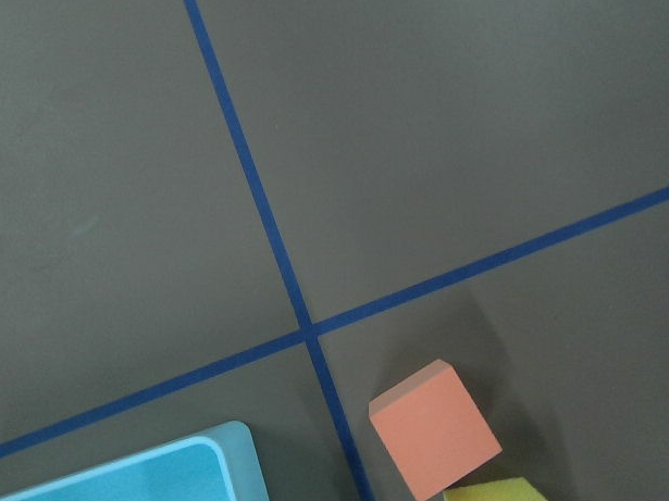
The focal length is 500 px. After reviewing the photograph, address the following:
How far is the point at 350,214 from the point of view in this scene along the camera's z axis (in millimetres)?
407

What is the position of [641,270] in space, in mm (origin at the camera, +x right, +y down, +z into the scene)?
(237, 15, 388)

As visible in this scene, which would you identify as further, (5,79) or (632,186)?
(5,79)

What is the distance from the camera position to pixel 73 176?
424mm

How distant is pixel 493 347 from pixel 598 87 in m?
0.228

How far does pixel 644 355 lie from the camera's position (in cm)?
38.0

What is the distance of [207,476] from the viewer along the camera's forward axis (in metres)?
0.385

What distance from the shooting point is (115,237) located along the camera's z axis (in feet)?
1.362

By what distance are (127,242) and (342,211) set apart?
0.177 meters

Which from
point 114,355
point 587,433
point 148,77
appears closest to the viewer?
point 587,433

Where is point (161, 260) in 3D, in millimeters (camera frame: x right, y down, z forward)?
(-140, 8, 410)

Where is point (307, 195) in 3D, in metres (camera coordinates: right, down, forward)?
(-0.022, -0.045, 0.411)

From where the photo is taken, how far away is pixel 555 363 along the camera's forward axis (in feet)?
1.256

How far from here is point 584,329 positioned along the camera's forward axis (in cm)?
38.5

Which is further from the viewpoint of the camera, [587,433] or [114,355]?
[114,355]

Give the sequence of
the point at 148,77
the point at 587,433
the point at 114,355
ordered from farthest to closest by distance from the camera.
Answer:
the point at 148,77 > the point at 114,355 > the point at 587,433

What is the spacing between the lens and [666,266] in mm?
387

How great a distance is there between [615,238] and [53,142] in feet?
1.527

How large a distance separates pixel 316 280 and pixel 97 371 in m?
0.188

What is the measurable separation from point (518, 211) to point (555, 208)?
29 millimetres

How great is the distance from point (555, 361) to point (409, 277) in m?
0.127

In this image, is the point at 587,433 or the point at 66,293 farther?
the point at 66,293

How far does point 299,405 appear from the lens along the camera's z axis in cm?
39.0
